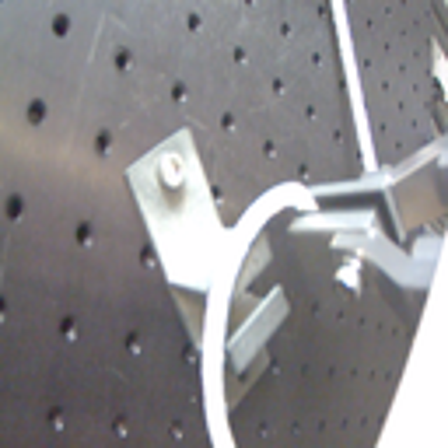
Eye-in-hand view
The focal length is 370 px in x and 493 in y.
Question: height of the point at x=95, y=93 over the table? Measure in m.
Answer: 0.000 metres

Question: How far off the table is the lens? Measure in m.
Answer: 0.119 metres

